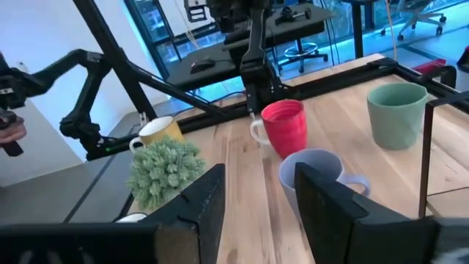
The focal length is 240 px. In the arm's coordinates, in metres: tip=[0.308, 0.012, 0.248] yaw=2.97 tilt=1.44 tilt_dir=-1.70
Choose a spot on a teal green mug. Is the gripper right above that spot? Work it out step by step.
Teal green mug: at (396, 99)
Going straight down, the gripper lands: below the image
Offset right in the image ≈ 0.247 m
Offset up in the image ≈ 0.334 m
Image right, in the arm's axes = (cos(yaw), sin(yaw)) = (cos(2.97), sin(2.97)) = (-0.985, 0.171)
Image up, in the arm's axes = (-sin(yaw), cos(yaw)) = (-0.171, -0.985)
Move = offset right × image right + offset up × image up = 0.247 × (-0.985, 0.171) + 0.334 × (-0.171, -0.985) = (-0.300, -0.287) m
Goal = tip + move = (0.308, 0.012) + (-0.300, -0.287) = (0.008, -0.275) m
Distance to move = √((-0.300)² + (-0.287)²) = 0.415 m
Lined up (within 0.02 m)? 0.415 ≥ 0.02, so no
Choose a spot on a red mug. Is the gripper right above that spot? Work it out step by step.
Red mug: at (287, 124)
Going straight down, the gripper lands: below the image
Offset right in the image ≈ 0.037 m
Offset up in the image ≈ 0.313 m
Image right, in the arm's axes = (cos(yaw), sin(yaw)) = (cos(2.97), sin(2.97)) = (-0.985, 0.171)
Image up, in the arm's axes = (-sin(yaw), cos(yaw)) = (-0.171, -0.985)
Move = offset right × image right + offset up × image up = 0.037 × (-0.985, 0.171) + 0.313 × (-0.171, -0.985) = (-0.090, -0.302) m
Goal = tip + move = (0.308, 0.012) + (-0.090, -0.302) = (0.218, -0.290) m
Distance to move = √((-0.090)² + (-0.302)²) = 0.315 m
Lined up (within 0.02 m)? 0.315 ≥ 0.02, so no
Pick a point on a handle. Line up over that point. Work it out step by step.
Handle: at (350, 179)
Going straight down, the gripper lands: below the image
Offset right in the image ≈ 0.090 m
Offset up in the image ≈ 0.157 m
Image right, in the arm's axes = (cos(yaw), sin(yaw)) = (cos(2.97), sin(2.97)) = (-0.985, 0.171)
Image up, in the arm's axes = (-sin(yaw), cos(yaw)) = (-0.171, -0.985)
Move = offset right × image right + offset up × image up = 0.090 × (-0.985, 0.171) + 0.157 × (-0.171, -0.985) = (-0.115, -0.139) m
Goal = tip + move = (0.308, 0.012) + (-0.115, -0.139) = (0.193, -0.127) m
Distance to move = √((-0.115)² + (-0.139)²) = 0.180 m
Lined up to begin with (within 0.02 m)? 0.180 ≥ 0.02, so no
